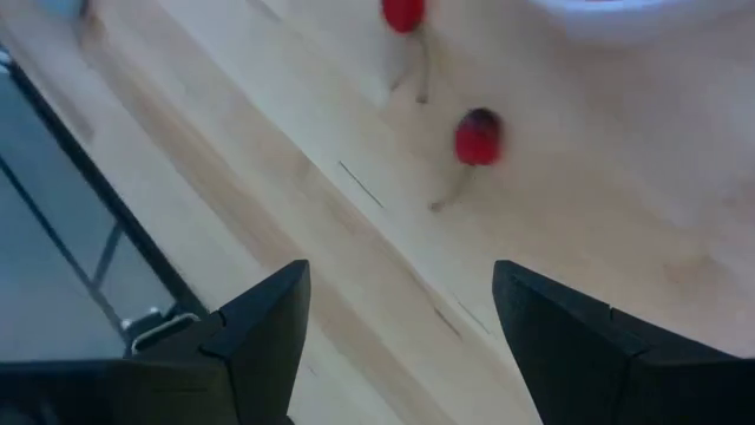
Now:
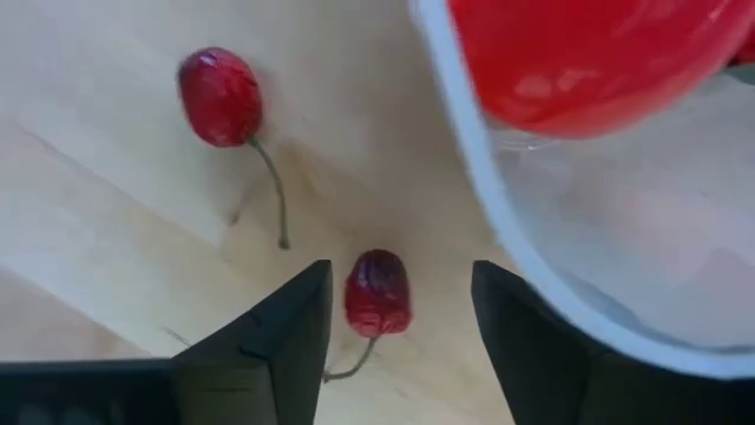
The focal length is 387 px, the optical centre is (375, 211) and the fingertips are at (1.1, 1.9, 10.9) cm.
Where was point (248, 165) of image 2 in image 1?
[409, 52]
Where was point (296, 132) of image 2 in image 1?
[442, 28]
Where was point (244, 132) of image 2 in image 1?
[414, 24]
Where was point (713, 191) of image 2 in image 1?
out of view
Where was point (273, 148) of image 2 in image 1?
[427, 37]
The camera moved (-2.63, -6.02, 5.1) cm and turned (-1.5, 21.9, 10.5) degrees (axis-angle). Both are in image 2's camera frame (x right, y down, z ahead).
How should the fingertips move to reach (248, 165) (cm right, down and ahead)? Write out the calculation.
In image 1: (409, 52)
Lens distortion: small
With the camera's turn undone = (409, 52) rotated by (1.5, -21.9, -10.5) degrees = (224, 41)
Parallax in y = 41 - 165 = -124 px
Pixels from centre = 41 - 211 = -170 px
Depth = (focal length * move down - pixels from centre * move ahead) / parallax = (387 * (-6.02) - (-170) * 5.1) / (-124) = (-2329.74 - (-867)) / (-124) = -1462.74 / (-124) = 11.8 cm
Right of the camera = (x - centre x) * depth / focal length = (248 - 375) * 11.8 / 387 = -3.9 cm
Down from the camera = (y - centre y) * depth / focal length = (165 - 211) * 11.8 / 387 = -1.4 cm
Offset = (right, down, depth) - fingertips = (-3.9, -1.4, 11.8) - (1.1, 1.9, 10.9) = (-5.0, -3.3, 0.9) cm
Would closing now pinch that exact spot? no
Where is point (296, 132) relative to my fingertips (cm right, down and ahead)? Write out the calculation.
In image 1: (442, 28)
Lens distortion: small
With the camera's turn undone = (442, 28) rotated by (1.5, -21.9, -10.5) degrees = (256, 15)
Parallax in y = 15 - 132 = -117 px
Pixels from centre = 15 - 211 = -196 px
Depth = (focal length * move down - pixels from centre * move ahead) / parallax = (387 * (-6.02) - (-196) * 5.1) / (-117) = (-2329.74 - (-999.6)) / (-117) = -1330.14 / (-117) = 11.4 cm
Right of the camera = (x - centre x) * depth / focal length = (296 - 375) * 11.4 / 387 = -2.3 cm
Down from the camera = (y - centre y) * depth / focal length = (132 - 211) * 11.4 / 387 = -2.3 cm
Offset = (right, down, depth) - fingertips = (-2.3, -2.3, 11.4) - (1.1, 1.9, 10.9) = (-3.4, -4.2, 0.5) cm
Would closing now pinch that exact spot? no
